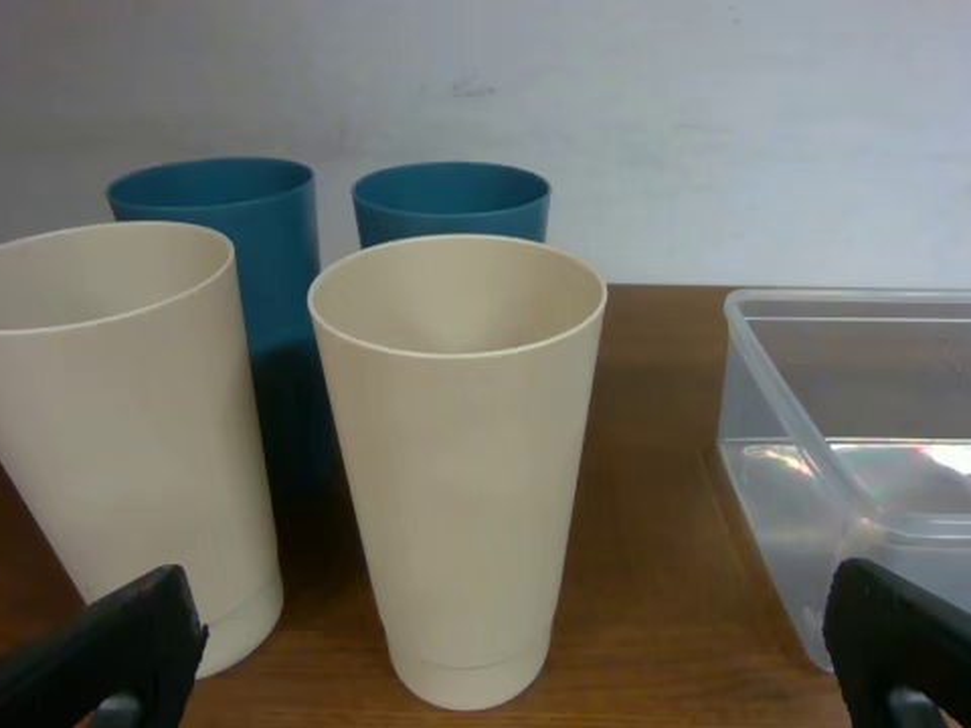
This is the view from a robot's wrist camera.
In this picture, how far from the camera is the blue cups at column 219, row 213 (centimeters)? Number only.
26.8
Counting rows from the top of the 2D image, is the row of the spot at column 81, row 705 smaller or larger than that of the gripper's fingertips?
larger
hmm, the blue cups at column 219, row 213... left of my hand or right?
left
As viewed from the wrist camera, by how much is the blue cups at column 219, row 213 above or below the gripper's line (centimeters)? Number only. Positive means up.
+1.0
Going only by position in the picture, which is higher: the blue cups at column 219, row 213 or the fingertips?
the blue cups at column 219, row 213
